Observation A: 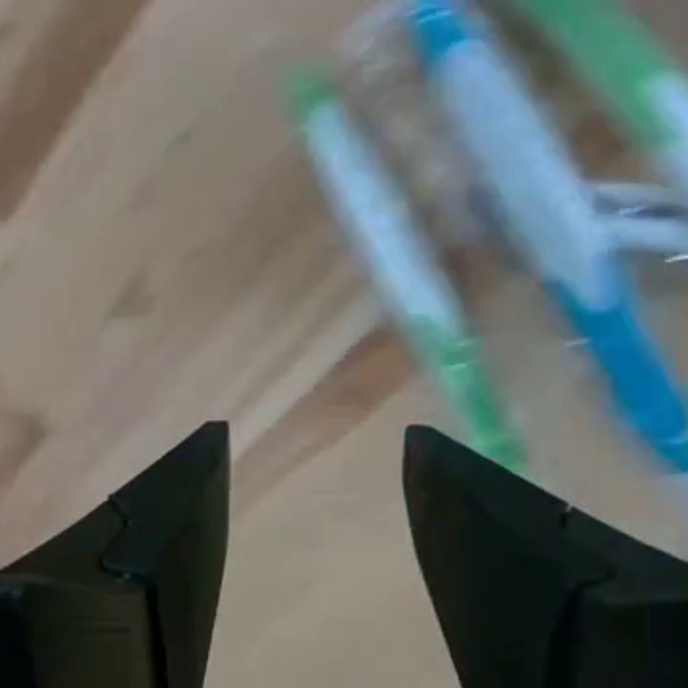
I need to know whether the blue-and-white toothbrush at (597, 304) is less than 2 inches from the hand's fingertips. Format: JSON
{"value": false}

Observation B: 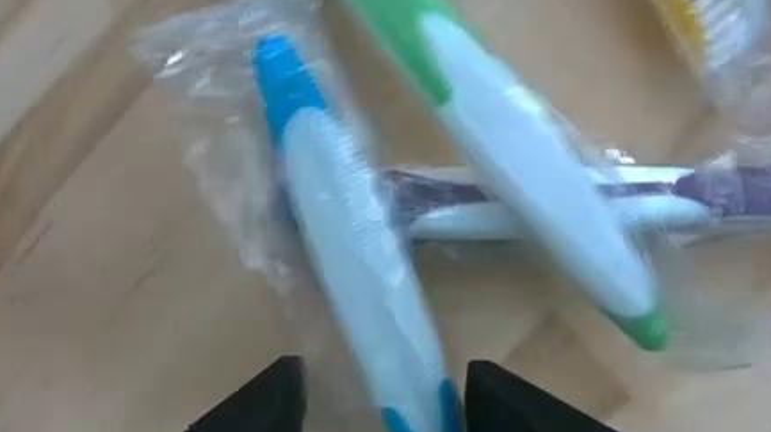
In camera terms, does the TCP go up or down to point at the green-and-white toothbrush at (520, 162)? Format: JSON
{"value": "up"}

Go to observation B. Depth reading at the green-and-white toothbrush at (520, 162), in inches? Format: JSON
{"value_in": 4}

